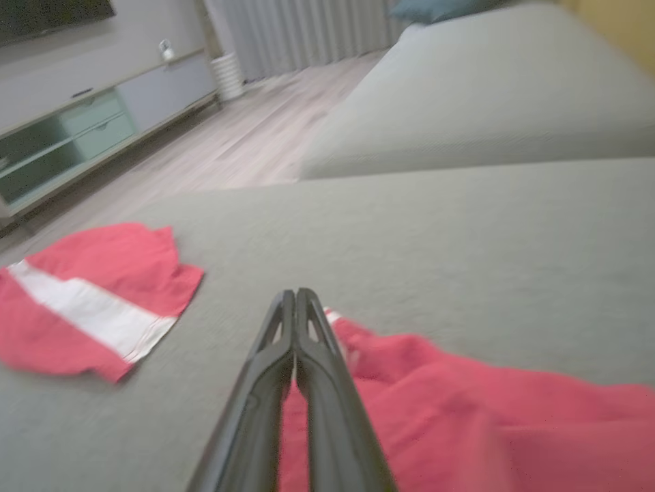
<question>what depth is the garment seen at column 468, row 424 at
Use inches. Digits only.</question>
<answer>5.0</answer>
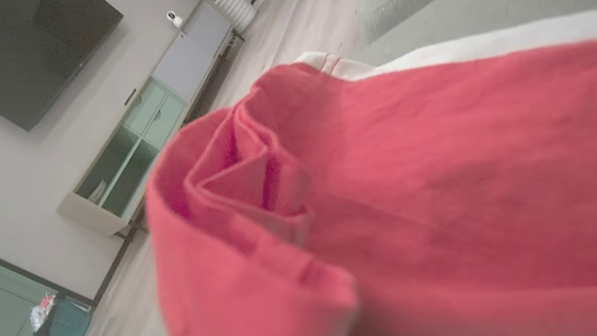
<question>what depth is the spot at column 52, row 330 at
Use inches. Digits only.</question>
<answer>66.5</answer>
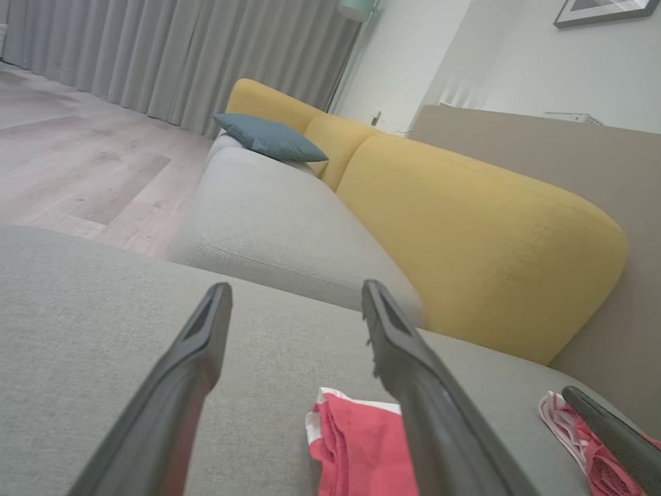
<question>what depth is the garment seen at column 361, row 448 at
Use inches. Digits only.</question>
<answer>8.7</answer>
